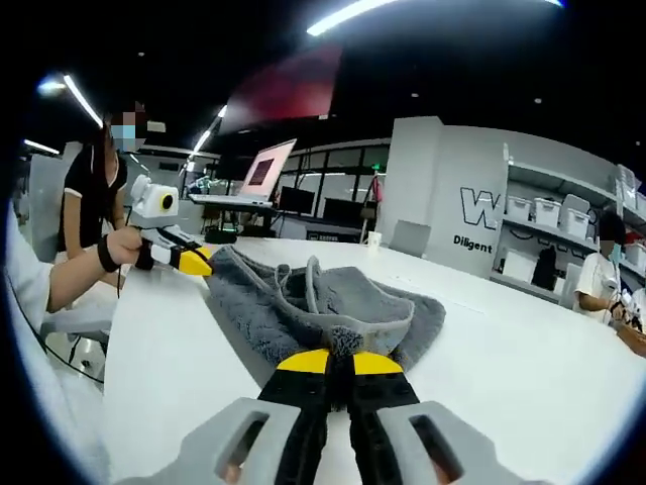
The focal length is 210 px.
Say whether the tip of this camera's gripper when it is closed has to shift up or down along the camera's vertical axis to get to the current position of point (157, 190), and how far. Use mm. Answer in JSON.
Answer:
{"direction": "up", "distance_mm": 149}

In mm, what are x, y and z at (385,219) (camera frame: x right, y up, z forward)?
(699, 442, 2841)

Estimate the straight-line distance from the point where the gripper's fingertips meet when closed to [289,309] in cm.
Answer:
6.6

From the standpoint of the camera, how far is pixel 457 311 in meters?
0.376

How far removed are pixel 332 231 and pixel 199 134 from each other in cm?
449.1

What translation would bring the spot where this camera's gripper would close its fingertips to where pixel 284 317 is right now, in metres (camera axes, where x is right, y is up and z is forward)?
(-0.054, -0.001, 0.046)

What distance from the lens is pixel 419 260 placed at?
1.018m

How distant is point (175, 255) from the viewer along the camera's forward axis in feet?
0.755

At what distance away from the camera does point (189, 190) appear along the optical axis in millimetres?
3475

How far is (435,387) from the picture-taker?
158 millimetres

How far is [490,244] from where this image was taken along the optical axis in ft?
6.900

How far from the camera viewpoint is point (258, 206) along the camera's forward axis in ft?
2.106

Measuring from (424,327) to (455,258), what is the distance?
2582 millimetres

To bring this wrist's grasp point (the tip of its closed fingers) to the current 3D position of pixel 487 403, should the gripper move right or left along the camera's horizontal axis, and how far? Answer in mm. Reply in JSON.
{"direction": "right", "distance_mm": 136}

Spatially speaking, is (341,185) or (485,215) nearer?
(485,215)

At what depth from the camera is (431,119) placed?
90.82 inches

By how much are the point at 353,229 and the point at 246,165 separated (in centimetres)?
167.2

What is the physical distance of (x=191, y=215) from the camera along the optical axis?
325.0 cm

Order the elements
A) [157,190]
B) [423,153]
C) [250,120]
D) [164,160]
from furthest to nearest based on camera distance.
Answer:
[164,160] > [423,153] > [250,120] > [157,190]

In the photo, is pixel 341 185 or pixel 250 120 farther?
pixel 341 185

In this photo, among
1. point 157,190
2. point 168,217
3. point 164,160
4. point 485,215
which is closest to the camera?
point 157,190

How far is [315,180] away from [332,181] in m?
0.535

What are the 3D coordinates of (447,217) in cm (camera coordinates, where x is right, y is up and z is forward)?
(147.3, 44.6, 246.9)

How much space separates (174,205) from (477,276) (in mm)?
2844

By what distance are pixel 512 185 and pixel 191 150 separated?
7.186 meters

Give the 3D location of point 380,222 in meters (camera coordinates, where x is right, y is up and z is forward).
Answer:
(0.639, 0.406, 2.893)

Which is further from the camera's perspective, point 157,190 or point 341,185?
point 341,185
